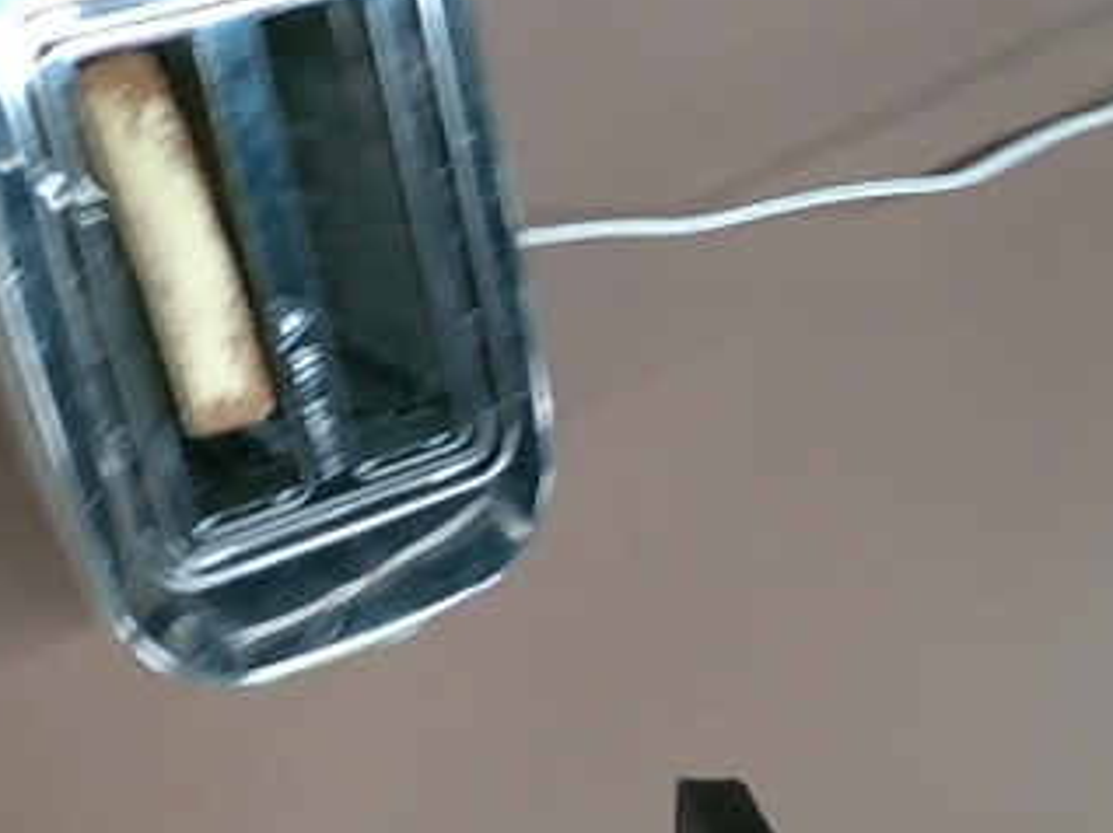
[request] A card covers exactly one half of the image, right or left. Which half must it be if the toaster is showing?
[A] right [B] left
[reply] [A] right
[request] Which half of a non-mirrored copy of this photo contains the toaster, right or left?
[A] right [B] left
[reply] [B] left
